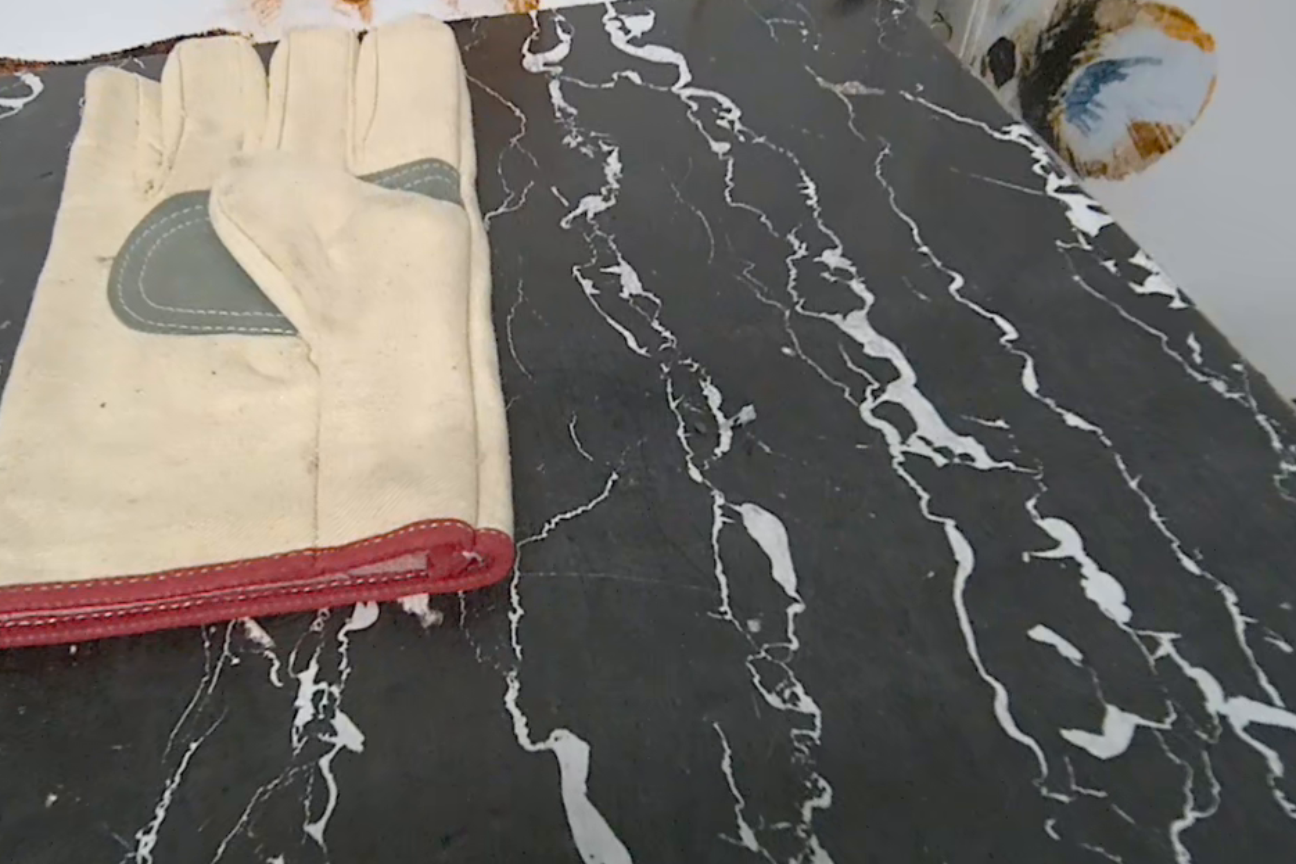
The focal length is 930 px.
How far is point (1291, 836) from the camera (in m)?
0.18
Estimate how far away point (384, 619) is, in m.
0.21
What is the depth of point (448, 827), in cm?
18.4
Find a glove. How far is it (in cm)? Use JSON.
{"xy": [244, 450], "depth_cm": 23.3}
